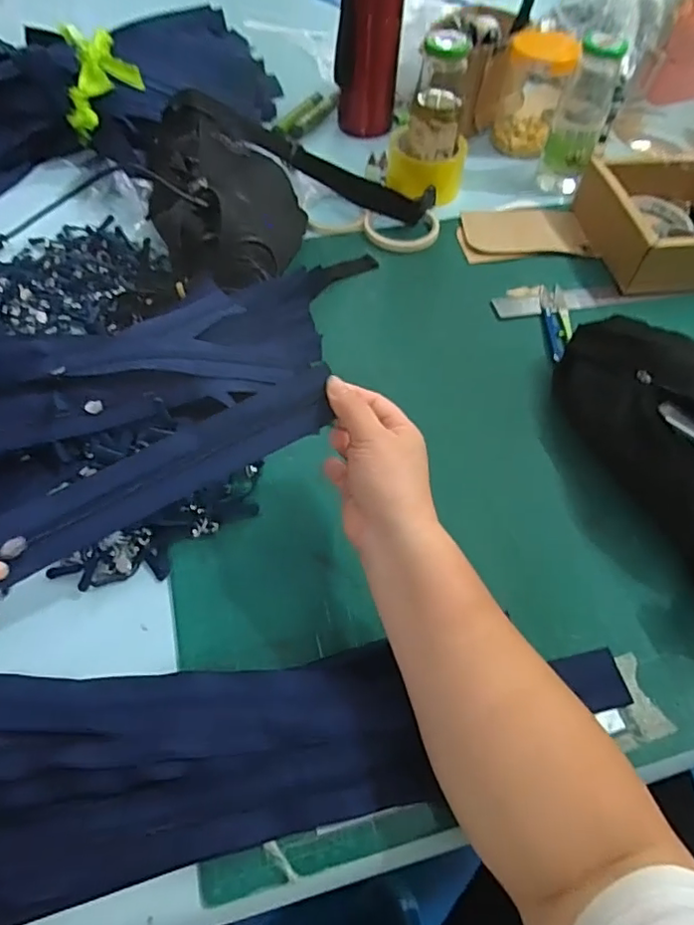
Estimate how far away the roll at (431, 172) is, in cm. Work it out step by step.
Opposite edges: (386, 153), (465, 165)
Physical size across the line of sight ≈ 10.0 cm
Apparent size = √((465 − 386)² + (165 − 153)²) = 80 px
Focal length ≈ 570 px
Distance from the camera = focal length × physical size / apparent size = 570 × 10.0 / 80 = 71.2 cm
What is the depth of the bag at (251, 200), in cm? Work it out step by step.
Opposite edges: (163, 110), (424, 218)
Physical size across the line of sight ≈ 32.0 cm
Apparent size = √((424 − 163)² + (218 − 110)²) = 282 px
Distance from the camera = focal length × physical size / apparent size = 570 × 32.0 / 282 = 64.7 cm
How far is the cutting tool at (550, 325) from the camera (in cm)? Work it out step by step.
Opposite edges: (542, 286), (558, 362)
Physical size across the line of sight ≈ 8.1 cm
Apparent size = √((558 − 542)² + (362 − 286)²) = 78 px
Distance from the camera = focal length × physical size / apparent size = 570 × 8.1 / 78 = 59.2 cm
